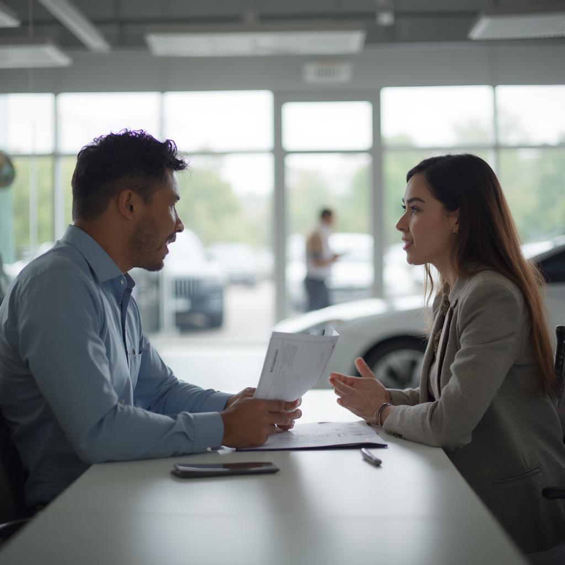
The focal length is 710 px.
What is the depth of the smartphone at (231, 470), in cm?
140.0
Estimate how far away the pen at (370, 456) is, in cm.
148.4
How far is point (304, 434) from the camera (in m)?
1.699
